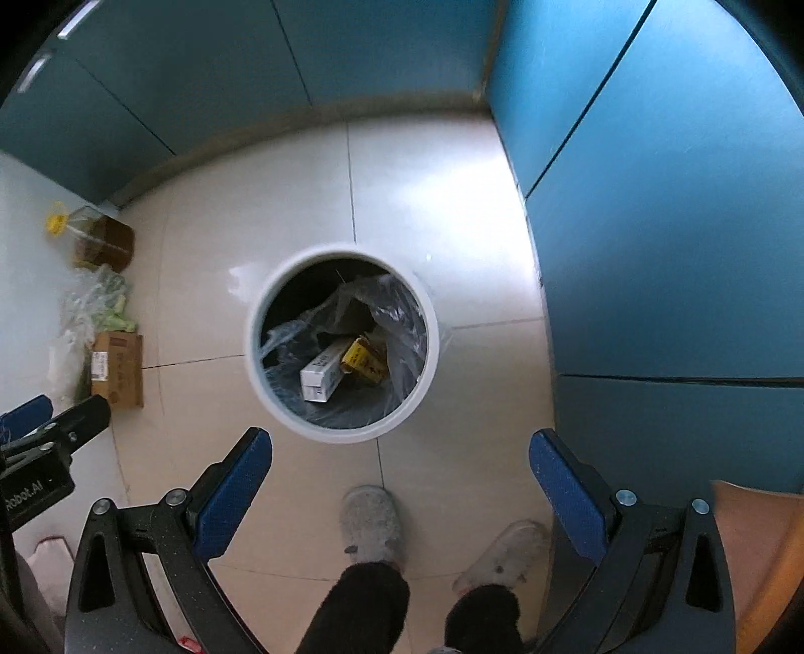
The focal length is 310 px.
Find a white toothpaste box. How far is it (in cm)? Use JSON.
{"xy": [322, 376], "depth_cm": 42.2}
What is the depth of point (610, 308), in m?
0.324
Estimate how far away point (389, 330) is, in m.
0.455
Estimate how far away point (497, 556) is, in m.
0.553
